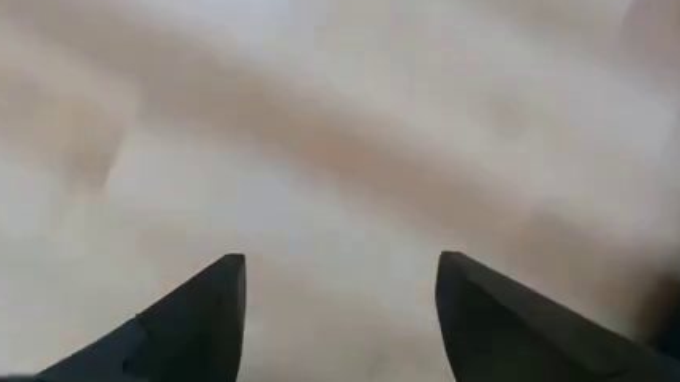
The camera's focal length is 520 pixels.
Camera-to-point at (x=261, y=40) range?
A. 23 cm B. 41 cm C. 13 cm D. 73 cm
A
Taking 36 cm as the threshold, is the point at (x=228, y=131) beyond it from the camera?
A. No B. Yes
A
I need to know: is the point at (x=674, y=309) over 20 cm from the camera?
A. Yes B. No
A
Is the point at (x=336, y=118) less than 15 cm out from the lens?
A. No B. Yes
A
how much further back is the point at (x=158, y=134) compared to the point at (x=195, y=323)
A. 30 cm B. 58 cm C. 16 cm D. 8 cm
C
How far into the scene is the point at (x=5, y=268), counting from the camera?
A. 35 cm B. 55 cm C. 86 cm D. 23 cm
D
